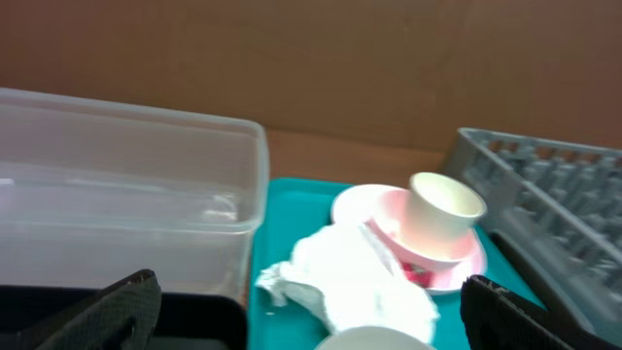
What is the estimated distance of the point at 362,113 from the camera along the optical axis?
0.630m

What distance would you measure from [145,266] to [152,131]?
0.551 feet

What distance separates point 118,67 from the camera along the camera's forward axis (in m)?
0.548

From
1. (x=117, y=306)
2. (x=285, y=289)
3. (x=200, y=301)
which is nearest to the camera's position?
(x=117, y=306)

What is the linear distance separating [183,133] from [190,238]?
0.175m

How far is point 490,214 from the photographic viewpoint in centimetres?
43.1

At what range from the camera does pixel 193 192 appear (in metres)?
0.393

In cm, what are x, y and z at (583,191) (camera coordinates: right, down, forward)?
(45.3, 2.5, 52.1)

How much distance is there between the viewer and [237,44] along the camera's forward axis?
543mm

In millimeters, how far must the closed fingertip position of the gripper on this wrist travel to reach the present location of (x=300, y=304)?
210

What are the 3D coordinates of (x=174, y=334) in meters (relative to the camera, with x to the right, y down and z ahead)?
(-0.108, 0.124, 0.245)

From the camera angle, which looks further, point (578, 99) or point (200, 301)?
point (578, 99)

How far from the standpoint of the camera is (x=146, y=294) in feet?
0.287

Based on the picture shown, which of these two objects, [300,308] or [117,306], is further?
[300,308]

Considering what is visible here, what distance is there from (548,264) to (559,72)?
1.547 ft

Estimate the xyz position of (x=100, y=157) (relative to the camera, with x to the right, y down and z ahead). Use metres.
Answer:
(-0.246, -0.022, 0.363)

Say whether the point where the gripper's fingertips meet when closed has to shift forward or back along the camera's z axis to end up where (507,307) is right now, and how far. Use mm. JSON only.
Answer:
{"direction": "back", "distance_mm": 21}

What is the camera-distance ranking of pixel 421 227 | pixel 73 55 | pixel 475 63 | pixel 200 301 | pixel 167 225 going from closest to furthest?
pixel 167 225
pixel 200 301
pixel 421 227
pixel 73 55
pixel 475 63

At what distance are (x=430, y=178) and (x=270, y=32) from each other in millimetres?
371

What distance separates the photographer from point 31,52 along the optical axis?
20.68 inches

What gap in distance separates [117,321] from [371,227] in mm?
294

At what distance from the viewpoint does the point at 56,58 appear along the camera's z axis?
53.4cm

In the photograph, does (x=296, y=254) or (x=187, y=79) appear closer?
(x=296, y=254)

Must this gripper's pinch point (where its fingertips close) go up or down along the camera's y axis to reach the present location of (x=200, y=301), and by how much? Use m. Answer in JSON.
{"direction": "down", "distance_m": 0.060}

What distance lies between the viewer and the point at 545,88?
636 mm

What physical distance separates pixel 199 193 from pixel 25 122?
192 millimetres

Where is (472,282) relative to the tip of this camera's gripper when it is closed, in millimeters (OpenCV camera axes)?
(47, -3, -5)
